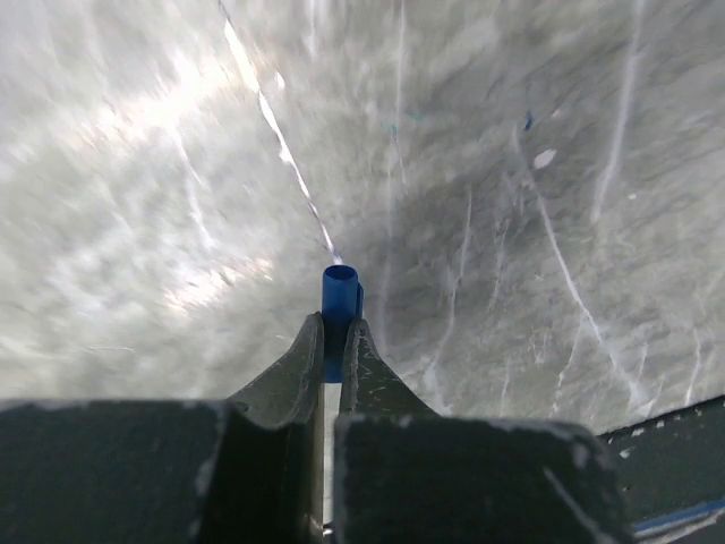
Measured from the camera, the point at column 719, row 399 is 7.8 in away.
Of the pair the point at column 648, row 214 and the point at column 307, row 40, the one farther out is the point at column 648, row 214.
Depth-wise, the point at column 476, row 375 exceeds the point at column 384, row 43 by 1.9 in.
